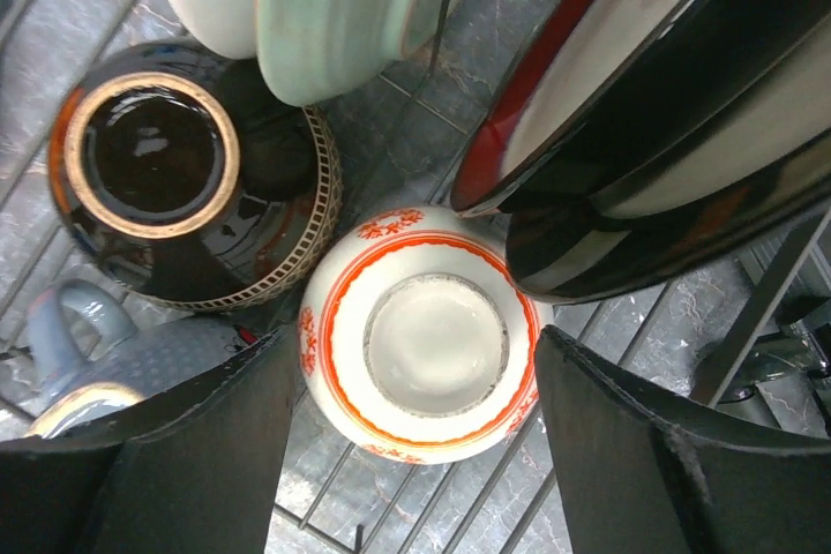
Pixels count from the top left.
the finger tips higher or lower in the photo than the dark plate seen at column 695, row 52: lower
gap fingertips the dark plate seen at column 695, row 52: 9.9 cm
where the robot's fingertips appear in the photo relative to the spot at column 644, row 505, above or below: above
